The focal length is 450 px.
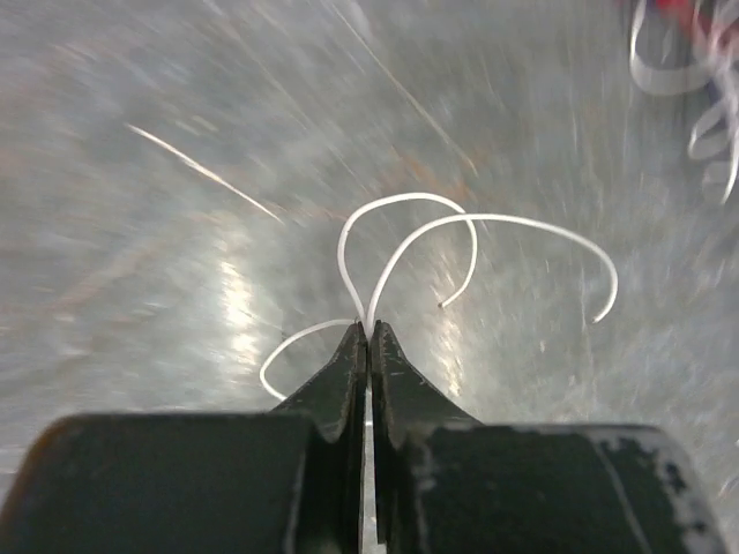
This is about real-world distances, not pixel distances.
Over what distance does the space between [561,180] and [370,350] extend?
137 mm

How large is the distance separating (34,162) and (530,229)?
8.40 inches

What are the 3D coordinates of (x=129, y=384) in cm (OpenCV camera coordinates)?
(-11.1, 4.8, 20.3)

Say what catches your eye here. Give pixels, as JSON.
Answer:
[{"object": "separate white cable", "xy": [504, 218]}]

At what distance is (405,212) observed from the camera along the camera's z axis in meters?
0.202

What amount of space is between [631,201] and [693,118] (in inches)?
1.84

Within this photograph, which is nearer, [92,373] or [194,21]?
[194,21]

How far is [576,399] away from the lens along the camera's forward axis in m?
0.230

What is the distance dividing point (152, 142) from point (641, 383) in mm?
259

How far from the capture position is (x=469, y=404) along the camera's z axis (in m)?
0.224

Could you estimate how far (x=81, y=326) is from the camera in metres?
0.195

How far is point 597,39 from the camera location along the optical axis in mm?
197

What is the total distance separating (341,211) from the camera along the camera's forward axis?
199 mm

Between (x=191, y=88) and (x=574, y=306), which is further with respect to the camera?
(x=574, y=306)

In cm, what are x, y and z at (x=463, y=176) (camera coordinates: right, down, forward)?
(3.9, -4.6, 20.2)

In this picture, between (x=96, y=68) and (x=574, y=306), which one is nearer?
(x=96, y=68)

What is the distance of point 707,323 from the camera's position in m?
0.230

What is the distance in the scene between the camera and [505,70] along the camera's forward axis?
195 millimetres
